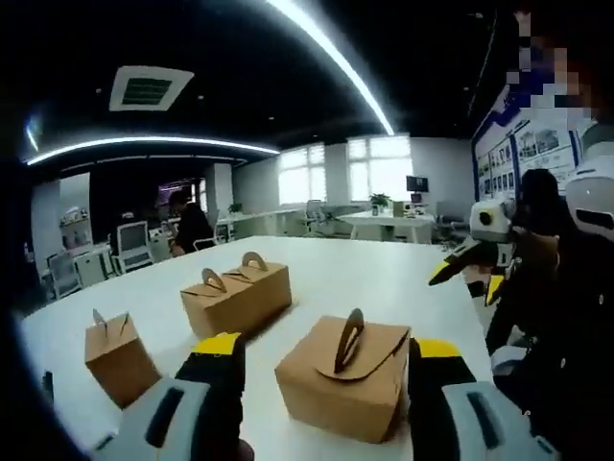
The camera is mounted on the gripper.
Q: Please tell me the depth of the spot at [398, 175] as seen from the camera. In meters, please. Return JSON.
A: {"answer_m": 4.248}
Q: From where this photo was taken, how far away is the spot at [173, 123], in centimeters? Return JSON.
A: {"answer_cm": 217.2}
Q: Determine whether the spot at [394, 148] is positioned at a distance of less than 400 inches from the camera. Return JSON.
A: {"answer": true}
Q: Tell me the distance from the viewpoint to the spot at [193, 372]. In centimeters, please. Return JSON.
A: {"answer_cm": 6.4}
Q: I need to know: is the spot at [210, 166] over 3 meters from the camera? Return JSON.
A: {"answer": true}
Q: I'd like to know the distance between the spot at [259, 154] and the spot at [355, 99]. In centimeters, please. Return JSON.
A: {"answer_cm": 361.0}
